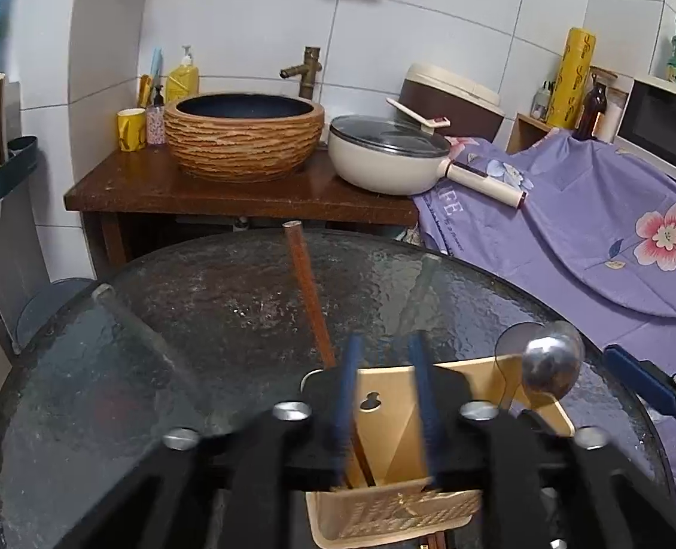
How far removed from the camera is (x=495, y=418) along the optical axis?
0.227 ft

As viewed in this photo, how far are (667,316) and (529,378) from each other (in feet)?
1.945

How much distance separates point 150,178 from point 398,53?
78.3 cm

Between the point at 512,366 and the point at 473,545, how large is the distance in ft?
0.585

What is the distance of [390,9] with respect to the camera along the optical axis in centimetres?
86.5

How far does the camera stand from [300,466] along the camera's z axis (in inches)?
2.67

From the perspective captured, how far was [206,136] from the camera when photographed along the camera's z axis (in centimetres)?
64.2

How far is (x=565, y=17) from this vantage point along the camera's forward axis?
86.9cm

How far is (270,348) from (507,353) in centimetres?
27.1

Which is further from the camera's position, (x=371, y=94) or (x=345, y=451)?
(x=371, y=94)

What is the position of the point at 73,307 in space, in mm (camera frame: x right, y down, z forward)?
(-350, 49, 390)

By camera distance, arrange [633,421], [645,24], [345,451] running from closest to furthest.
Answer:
[345,451] < [633,421] < [645,24]

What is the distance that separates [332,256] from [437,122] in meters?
0.435

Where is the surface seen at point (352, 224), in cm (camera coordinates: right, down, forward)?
(3.0, -10.5, 77.2)

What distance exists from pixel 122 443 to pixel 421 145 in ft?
2.441

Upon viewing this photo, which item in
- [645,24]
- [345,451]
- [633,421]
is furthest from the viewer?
[645,24]

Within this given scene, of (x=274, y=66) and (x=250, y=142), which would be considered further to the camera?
(x=274, y=66)

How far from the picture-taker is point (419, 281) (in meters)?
0.543

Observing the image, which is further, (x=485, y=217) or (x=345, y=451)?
(x=485, y=217)

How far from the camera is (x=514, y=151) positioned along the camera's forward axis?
45.15 inches

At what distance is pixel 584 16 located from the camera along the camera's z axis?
33.78 inches

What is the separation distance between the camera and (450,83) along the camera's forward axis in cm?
82.1

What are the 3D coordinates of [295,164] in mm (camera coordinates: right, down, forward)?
(-96, -237, 776)
